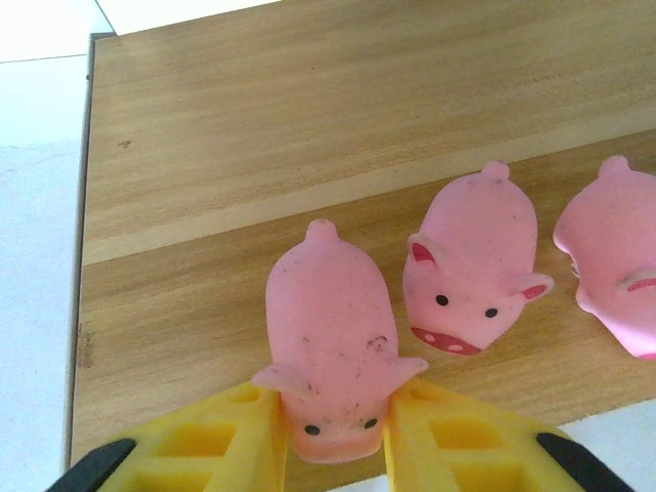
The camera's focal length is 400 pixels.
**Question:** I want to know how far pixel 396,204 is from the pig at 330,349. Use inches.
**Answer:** 2.7 inches

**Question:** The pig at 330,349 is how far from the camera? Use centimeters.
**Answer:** 7.5 centimeters

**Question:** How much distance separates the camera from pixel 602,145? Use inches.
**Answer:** 5.4 inches

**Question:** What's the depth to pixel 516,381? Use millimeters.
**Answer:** 103 millimeters

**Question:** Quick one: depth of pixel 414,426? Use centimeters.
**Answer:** 6.7 centimeters

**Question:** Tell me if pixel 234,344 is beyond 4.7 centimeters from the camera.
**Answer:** yes

